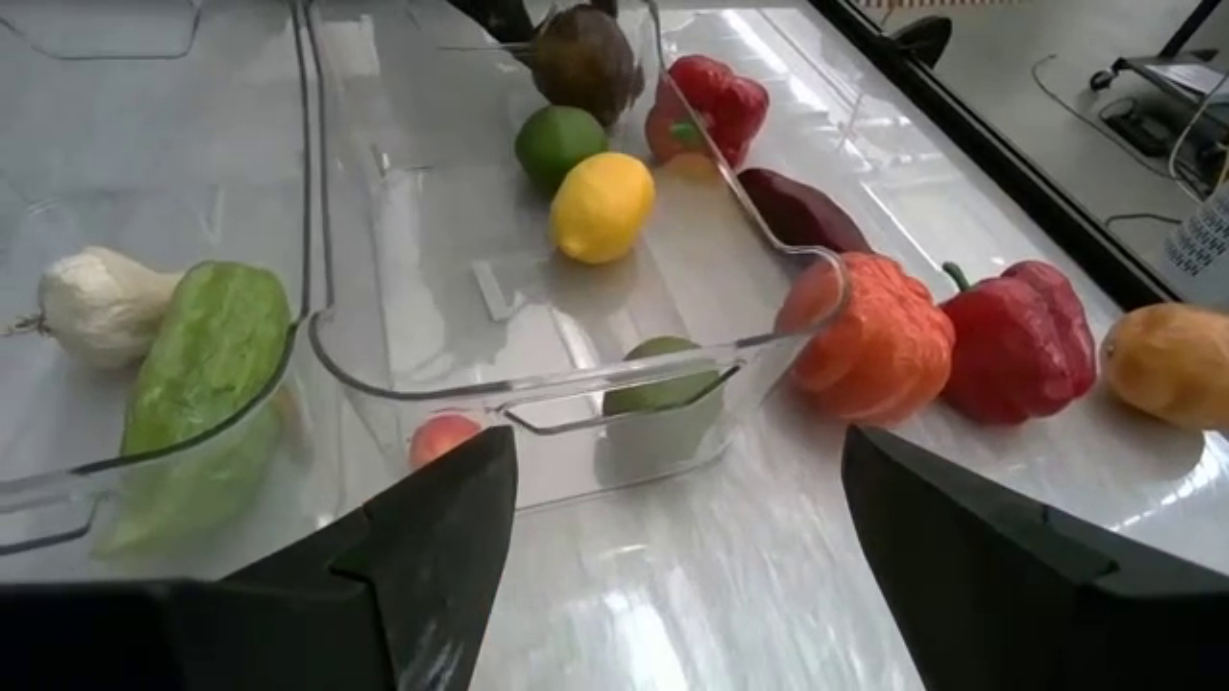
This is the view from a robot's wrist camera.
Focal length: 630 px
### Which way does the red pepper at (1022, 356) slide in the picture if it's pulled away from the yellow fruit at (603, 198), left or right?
Right

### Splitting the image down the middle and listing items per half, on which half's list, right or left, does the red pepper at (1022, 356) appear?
Right

